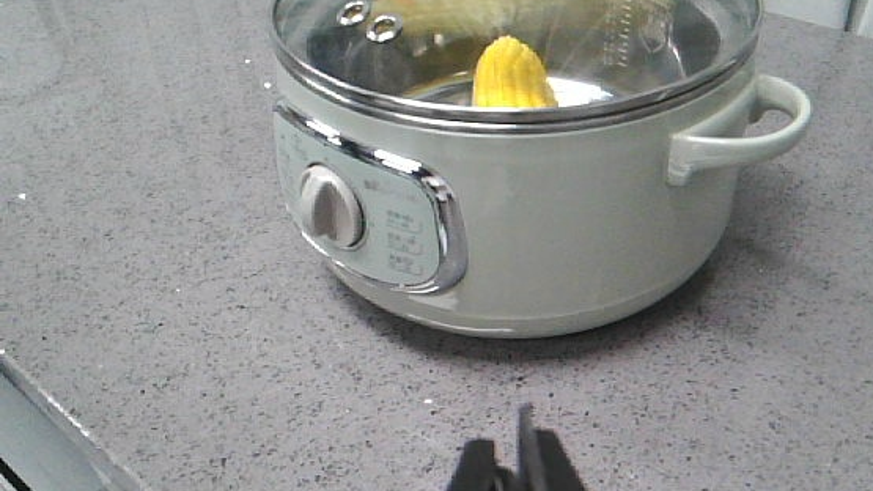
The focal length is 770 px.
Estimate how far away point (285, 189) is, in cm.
37.9
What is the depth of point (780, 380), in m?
0.384
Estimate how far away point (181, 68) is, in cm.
65.6
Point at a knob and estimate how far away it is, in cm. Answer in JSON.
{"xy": [331, 211], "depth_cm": 34.7}
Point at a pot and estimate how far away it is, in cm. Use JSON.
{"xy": [515, 222], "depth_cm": 32.7}
